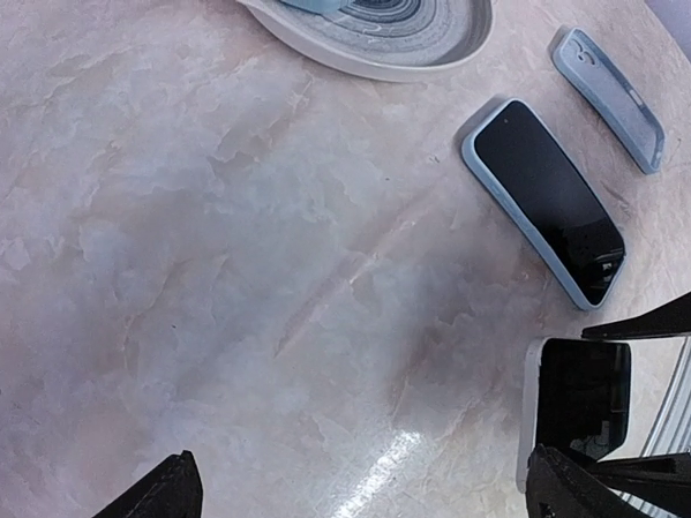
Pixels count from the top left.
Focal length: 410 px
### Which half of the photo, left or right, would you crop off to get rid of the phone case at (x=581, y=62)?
right

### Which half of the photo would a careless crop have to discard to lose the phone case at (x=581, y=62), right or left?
right

